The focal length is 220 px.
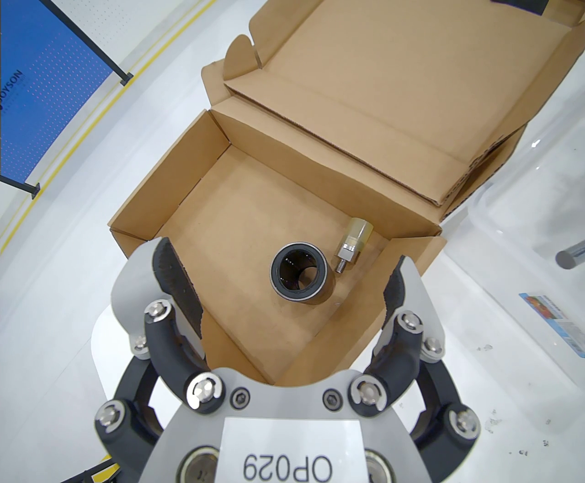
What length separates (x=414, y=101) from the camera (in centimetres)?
21.7

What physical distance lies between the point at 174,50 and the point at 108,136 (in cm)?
89.2

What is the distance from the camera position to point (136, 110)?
1627 millimetres

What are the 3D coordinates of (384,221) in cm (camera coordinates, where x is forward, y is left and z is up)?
(21.3, -10.0, 2.3)

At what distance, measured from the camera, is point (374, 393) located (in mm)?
56

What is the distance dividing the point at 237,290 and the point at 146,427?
0.21 meters

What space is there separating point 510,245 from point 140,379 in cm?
29.9

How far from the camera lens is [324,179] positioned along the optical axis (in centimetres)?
22.9

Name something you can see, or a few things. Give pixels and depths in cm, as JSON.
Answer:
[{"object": "small metal threaded fitting", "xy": [351, 244], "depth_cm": 22.3}, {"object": "black cylindrical bushing", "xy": [298, 274], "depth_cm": 24.0}]

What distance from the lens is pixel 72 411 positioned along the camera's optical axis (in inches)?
44.36

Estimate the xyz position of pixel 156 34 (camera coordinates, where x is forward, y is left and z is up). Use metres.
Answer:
(1.777, 1.101, 1.847)

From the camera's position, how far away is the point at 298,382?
0.18m

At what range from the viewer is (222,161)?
0.33 metres

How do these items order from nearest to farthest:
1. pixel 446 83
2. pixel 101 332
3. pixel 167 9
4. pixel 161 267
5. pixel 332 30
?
1. pixel 161 267
2. pixel 446 83
3. pixel 332 30
4. pixel 101 332
5. pixel 167 9

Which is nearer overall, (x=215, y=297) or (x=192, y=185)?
(x=215, y=297)

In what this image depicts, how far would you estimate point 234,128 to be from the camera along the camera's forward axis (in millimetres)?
283

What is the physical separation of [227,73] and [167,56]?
6.983 feet

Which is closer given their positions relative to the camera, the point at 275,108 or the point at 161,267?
the point at 161,267
